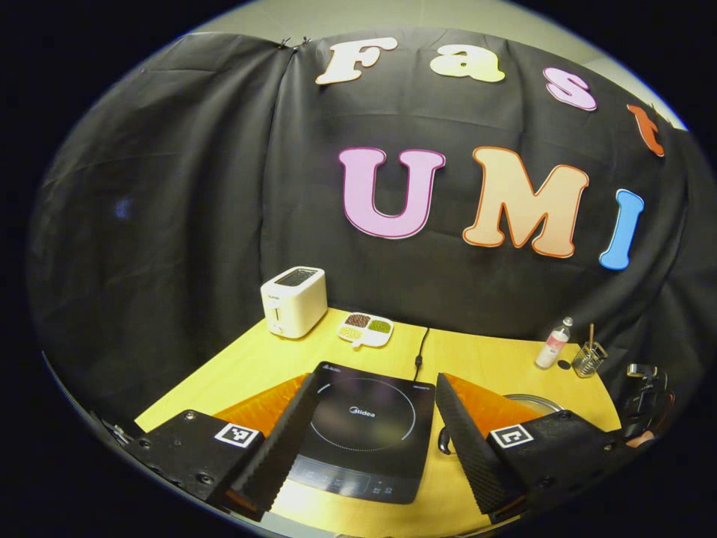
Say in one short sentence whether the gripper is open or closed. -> The gripper is open.
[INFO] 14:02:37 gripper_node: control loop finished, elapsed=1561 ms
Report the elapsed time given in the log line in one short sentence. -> The elapsed time was 1561 ms.
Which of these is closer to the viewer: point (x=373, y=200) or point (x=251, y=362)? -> Point (x=251, y=362), by the look of it.
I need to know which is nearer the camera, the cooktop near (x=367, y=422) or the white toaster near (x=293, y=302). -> Pretty sure it's the cooktop.
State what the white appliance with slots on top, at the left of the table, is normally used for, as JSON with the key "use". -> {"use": "toasting bread"}
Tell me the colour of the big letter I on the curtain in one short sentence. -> The letter I is blue.
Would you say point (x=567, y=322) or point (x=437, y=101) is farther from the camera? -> Looks like point (x=437, y=101).
